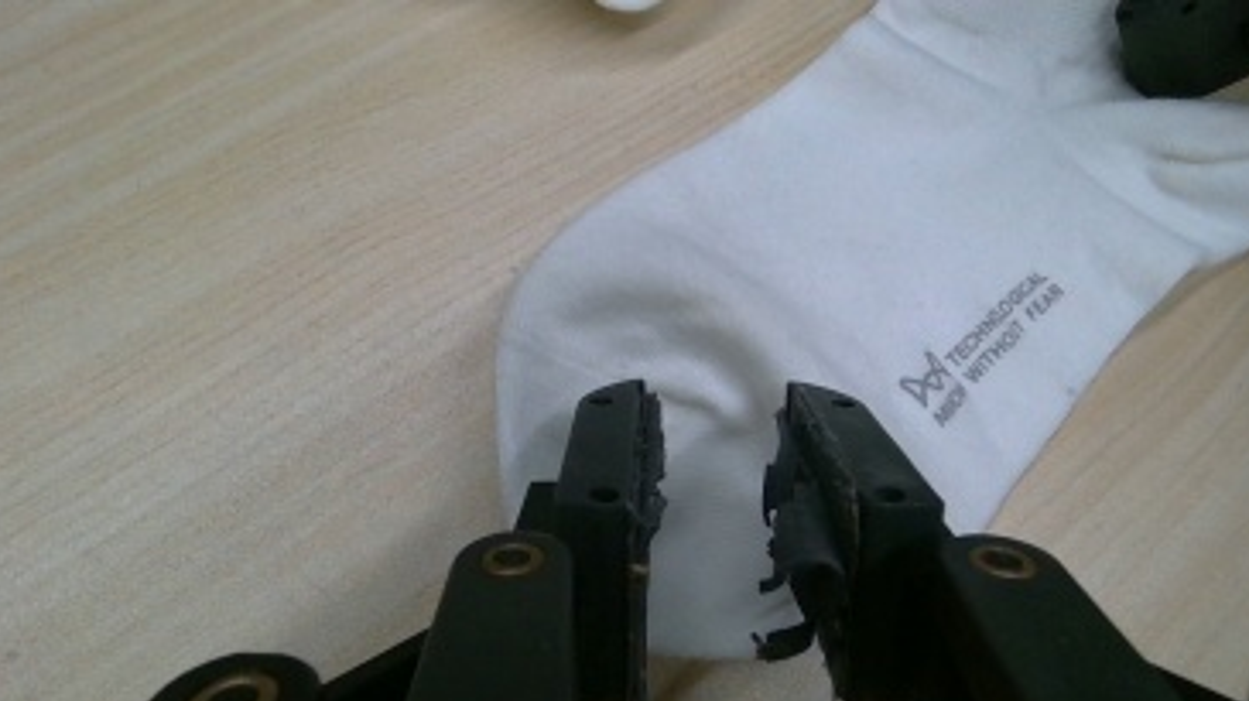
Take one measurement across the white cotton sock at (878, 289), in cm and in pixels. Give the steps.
True size ~ 8.0 cm
Edge pixels: (724, 135), (1036, 447)
Apparent size = sqrt((1036 - 724)**2 + (447 - 135)**2) = 441 px
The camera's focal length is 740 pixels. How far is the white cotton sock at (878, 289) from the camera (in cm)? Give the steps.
Distance = focal length * true size / apparent size = 740 * 8.0 / 441 = 13.4 cm
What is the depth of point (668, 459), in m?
0.10
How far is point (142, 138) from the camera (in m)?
0.12
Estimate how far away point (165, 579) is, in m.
0.10
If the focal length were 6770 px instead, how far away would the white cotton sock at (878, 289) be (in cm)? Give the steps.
Distance = focal length * true size / apparent size = 6770 * 8.0 / 441 = 122.8 cm
